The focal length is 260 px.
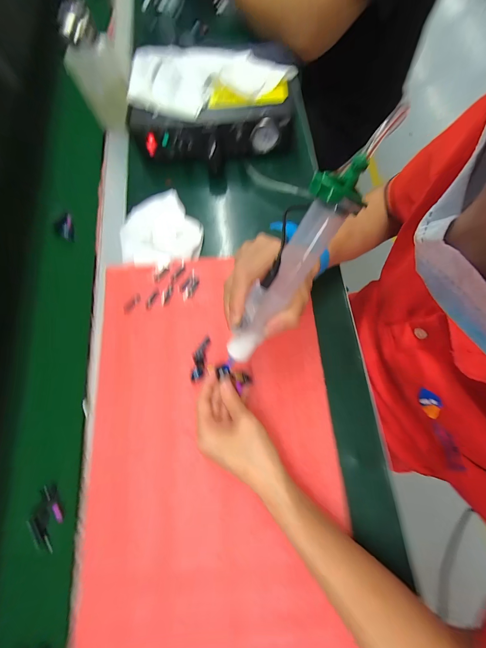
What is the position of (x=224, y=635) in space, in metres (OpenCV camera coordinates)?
(-0.017, 0.284, 0.235)

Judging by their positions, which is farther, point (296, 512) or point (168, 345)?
point (168, 345)

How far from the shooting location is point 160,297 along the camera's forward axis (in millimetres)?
334

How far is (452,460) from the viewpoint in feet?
0.761

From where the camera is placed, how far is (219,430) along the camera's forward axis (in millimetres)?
238

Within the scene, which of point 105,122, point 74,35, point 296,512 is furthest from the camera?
point 105,122

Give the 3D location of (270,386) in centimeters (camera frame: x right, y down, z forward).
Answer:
(3.1, 7.2, 29.5)

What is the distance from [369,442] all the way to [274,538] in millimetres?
141

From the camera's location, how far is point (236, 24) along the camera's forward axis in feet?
1.701

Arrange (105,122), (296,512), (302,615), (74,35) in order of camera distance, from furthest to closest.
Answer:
(105,122)
(74,35)
(302,615)
(296,512)

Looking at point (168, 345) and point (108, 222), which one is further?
point (108, 222)

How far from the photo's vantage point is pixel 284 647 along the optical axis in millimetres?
233

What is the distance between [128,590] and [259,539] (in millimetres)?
133

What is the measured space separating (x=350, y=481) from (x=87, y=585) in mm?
282

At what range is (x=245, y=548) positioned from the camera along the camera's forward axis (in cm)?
25.9

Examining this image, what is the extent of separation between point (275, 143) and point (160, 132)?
16.6cm

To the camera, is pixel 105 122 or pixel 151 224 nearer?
pixel 151 224

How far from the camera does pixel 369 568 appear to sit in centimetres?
22.2

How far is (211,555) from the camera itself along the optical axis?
0.843 ft

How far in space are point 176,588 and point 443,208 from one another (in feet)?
1.168

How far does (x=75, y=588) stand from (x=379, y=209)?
524 mm

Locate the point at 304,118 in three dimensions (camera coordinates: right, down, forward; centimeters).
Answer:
(8.9, -29.6, 37.0)

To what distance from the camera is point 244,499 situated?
27.3 centimetres
